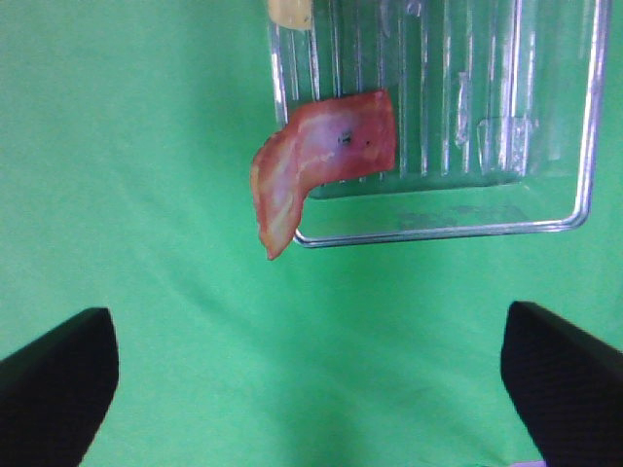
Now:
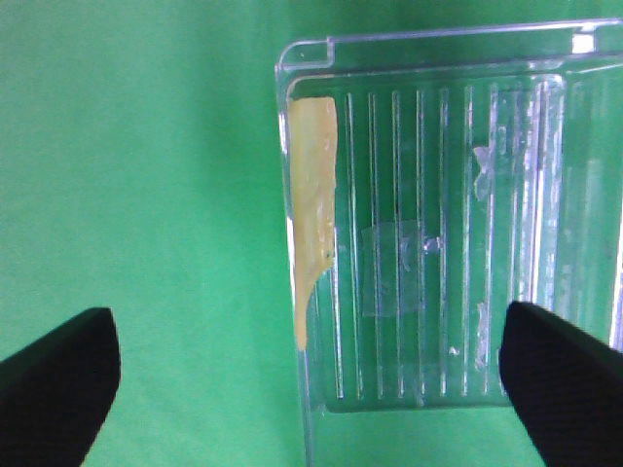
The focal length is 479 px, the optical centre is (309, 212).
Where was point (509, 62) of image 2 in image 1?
out of view
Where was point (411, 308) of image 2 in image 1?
[392, 82]
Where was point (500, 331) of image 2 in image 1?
[481, 103]
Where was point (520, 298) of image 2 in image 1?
[501, 64]
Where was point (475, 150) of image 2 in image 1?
out of view
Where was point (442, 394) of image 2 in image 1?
[423, 175]
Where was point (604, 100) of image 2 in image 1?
out of view
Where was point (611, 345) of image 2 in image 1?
[591, 115]
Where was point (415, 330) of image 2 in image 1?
[396, 105]
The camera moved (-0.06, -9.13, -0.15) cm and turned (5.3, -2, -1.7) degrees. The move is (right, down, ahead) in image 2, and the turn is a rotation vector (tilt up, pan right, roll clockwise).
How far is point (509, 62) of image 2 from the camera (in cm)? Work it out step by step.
Same point in image 1: out of view, so can't triangulate
Depth ≈ 21.8 cm
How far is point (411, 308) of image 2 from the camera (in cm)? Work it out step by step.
Same point in image 1: (392, 82)
Lens distortion: small
With the camera's turn undone = (392, 82) rotated by (-5.3, 2, 1.7) degrees = (411, 131)
Disparity in y = 131 − 308 = -177 px
Pixels from centre = 131 − 212 = -81 px
Depth = (focal length × move down − pixels from centre × move ahead) / disparity = (479 × (-9.13) − (-81) × (-0.15)) / (-177) = (-4373.27 − 12.15) / (-177) = -4385.42 / (-177) = 24.8 cm
